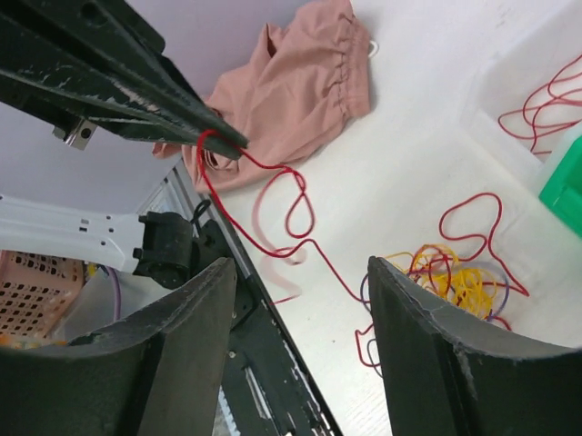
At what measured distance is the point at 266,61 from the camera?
652mm

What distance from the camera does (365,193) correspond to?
0.497 meters

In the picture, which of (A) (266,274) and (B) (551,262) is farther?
(A) (266,274)

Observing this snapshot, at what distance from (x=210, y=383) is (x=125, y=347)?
0.166ft

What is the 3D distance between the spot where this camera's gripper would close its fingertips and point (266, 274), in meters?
0.411

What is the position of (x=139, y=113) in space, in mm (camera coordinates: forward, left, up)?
(172, 66, 45)

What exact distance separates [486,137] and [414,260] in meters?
0.146

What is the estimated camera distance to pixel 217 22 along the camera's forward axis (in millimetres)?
685

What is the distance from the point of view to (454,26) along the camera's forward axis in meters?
0.505

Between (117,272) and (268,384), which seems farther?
(117,272)

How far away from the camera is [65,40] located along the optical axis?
0.160 meters

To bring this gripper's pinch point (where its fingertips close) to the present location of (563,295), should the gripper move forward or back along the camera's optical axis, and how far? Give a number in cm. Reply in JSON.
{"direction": "forward", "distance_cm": 17.8}

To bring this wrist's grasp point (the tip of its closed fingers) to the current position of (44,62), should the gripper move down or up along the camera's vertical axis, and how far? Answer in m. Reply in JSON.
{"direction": "up", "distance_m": 0.078}

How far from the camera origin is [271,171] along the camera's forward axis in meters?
0.599

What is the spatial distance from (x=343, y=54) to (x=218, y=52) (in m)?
0.263

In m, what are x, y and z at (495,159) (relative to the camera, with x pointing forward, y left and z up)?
(0.407, -0.216, 0.062)

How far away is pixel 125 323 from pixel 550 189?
13.95 inches

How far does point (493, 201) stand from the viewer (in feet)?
1.292

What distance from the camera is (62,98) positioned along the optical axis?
18.0cm

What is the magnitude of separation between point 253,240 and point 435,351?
0.531m

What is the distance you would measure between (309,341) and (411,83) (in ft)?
1.177

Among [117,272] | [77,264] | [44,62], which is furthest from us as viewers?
[77,264]

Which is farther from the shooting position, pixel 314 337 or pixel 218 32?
pixel 218 32

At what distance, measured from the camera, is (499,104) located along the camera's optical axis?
0.407m

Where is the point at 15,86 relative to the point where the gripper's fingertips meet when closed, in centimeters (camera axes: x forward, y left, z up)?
(2.2, 12.2, 7.4)

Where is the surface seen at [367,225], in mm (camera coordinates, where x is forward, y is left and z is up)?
(477, -94, -10)

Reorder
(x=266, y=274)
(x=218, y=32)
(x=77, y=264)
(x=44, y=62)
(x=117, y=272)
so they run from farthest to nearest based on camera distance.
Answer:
(x=77, y=264)
(x=117, y=272)
(x=218, y=32)
(x=266, y=274)
(x=44, y=62)
